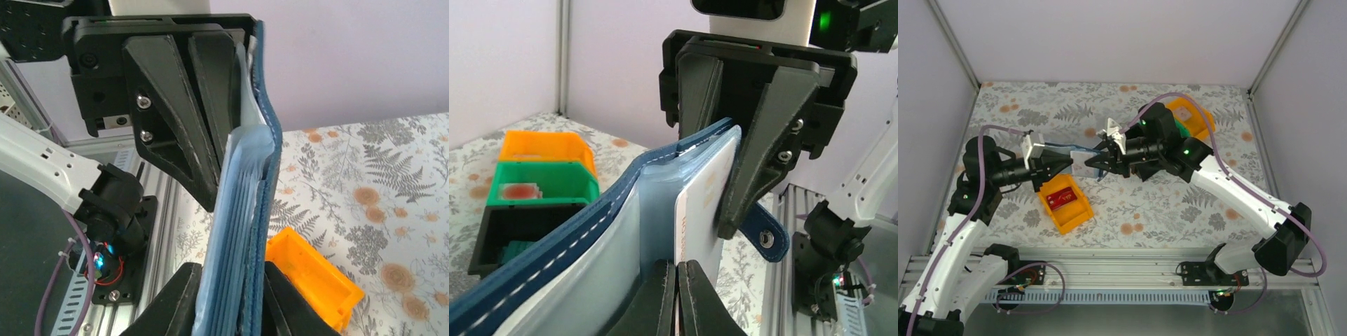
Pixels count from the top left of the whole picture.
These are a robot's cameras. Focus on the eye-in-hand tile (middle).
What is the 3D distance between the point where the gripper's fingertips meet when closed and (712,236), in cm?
3.4

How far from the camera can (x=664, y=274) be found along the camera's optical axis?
0.260ft

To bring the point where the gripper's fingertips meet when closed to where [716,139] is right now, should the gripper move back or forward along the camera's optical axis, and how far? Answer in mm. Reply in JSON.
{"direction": "forward", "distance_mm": 24}

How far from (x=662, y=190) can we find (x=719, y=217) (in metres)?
0.04

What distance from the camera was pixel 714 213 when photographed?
122mm

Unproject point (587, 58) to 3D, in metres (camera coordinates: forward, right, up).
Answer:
(0.866, -0.249, 0.315)

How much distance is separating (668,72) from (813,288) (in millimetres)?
495

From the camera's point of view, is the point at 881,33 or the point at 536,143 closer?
the point at 881,33

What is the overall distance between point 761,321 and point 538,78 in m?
0.80

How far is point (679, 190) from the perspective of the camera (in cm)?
8.9

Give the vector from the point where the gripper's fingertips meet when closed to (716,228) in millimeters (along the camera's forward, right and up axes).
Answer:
(33, 17, 9)

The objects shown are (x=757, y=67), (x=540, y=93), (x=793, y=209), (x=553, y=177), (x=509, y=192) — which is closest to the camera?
(x=757, y=67)

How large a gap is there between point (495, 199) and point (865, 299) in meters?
0.64

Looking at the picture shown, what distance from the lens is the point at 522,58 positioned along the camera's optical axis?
2.474ft

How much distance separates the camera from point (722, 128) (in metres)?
0.13

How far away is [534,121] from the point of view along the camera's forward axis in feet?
2.76

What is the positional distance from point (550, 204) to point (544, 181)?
12.0 cm

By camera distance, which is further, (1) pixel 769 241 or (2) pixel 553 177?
(2) pixel 553 177

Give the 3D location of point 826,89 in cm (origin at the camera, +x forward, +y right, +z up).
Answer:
(15.8, 8.0, 4.1)

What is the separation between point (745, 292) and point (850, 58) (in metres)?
0.44

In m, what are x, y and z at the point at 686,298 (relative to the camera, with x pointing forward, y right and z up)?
(0.068, 0.003, -0.029)

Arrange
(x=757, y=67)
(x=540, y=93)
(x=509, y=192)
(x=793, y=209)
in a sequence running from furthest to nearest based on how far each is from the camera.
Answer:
(x=540, y=93) > (x=793, y=209) > (x=509, y=192) > (x=757, y=67)

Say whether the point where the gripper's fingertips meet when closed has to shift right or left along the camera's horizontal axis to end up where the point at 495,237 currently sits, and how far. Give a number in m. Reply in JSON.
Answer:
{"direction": "left", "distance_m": 0.261}

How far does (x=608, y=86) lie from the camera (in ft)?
2.89

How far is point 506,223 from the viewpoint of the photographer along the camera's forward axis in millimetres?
453

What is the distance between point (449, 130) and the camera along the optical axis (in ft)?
2.11

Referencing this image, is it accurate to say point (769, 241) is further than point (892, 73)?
No
